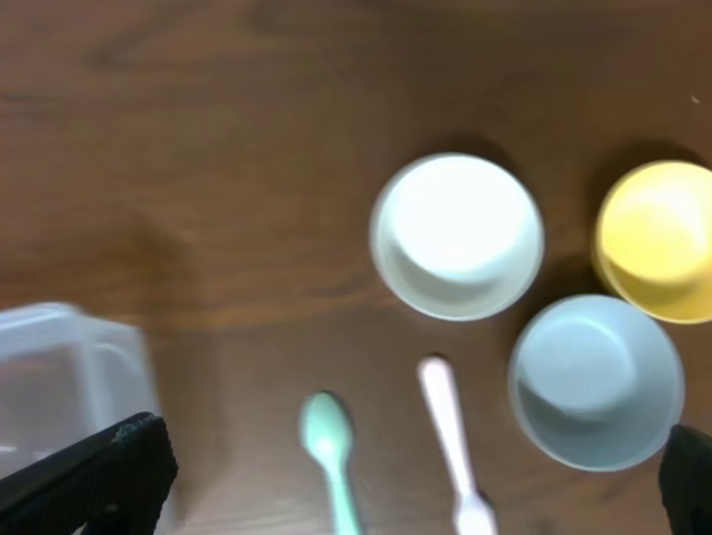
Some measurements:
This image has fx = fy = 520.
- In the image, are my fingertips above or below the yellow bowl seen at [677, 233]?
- below
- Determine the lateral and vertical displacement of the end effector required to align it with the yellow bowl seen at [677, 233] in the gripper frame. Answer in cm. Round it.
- right 22 cm, then down 7 cm
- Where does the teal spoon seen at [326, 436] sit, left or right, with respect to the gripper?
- left
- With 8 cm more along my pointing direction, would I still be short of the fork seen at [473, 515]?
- yes
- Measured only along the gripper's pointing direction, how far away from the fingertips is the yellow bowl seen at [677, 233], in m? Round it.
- roughly 0.32 m
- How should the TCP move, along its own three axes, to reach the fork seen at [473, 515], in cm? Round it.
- right 5 cm, then down 25 cm, then forward 20 cm
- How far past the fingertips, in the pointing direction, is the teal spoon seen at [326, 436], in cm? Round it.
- roughly 22 cm
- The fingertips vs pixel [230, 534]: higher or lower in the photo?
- higher
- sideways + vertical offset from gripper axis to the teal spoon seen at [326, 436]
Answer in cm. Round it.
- left 6 cm, then down 20 cm
